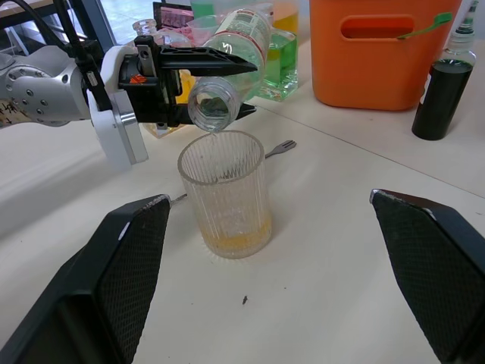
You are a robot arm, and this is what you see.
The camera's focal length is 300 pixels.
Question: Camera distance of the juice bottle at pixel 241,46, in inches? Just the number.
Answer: 10.5

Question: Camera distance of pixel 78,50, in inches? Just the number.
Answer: 7.1

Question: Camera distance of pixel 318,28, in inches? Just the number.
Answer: 14.5

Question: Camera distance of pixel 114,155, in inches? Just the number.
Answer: 8.1

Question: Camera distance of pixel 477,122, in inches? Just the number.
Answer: 14.2

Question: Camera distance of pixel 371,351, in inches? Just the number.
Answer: 7.9

